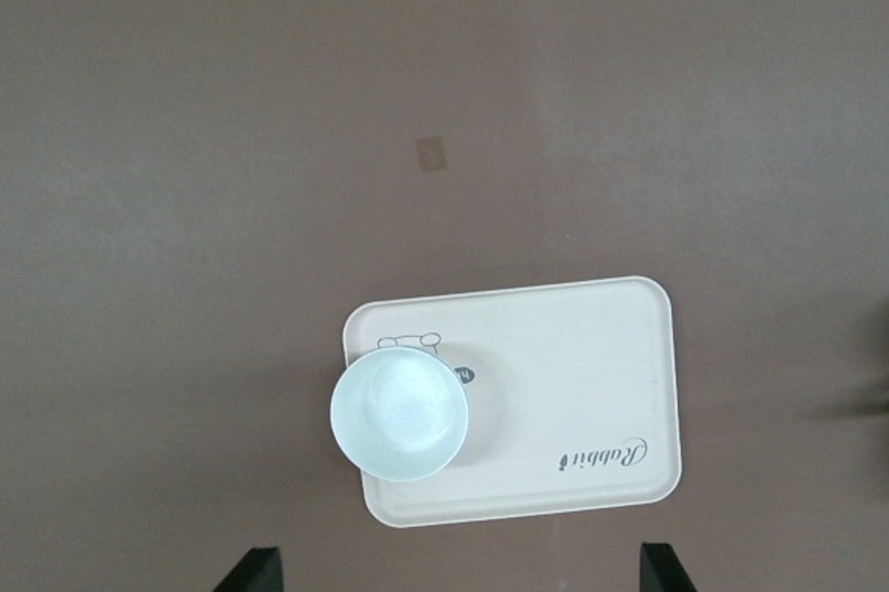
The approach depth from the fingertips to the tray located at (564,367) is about 406 millimetres.
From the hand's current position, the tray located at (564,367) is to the right.
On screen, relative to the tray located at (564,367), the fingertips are lower.
